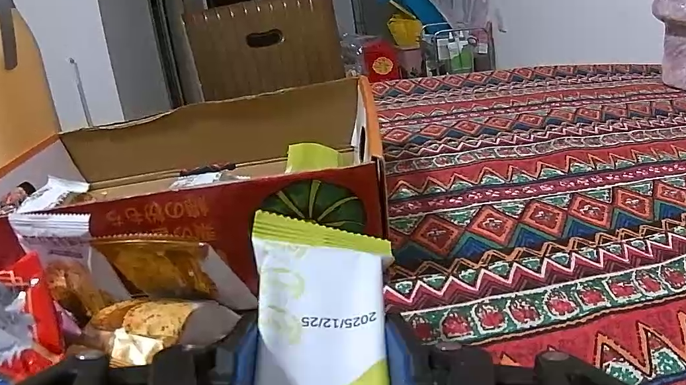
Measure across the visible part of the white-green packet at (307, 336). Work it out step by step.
Actual size ≈ 3.1 cm
Opposite edges: (260, 334), (384, 340)
Size in the image = √((384 − 260)² + (340 − 334)²) = 124 px
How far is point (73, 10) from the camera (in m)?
2.492
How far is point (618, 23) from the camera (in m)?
0.910
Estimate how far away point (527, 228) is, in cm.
28.8
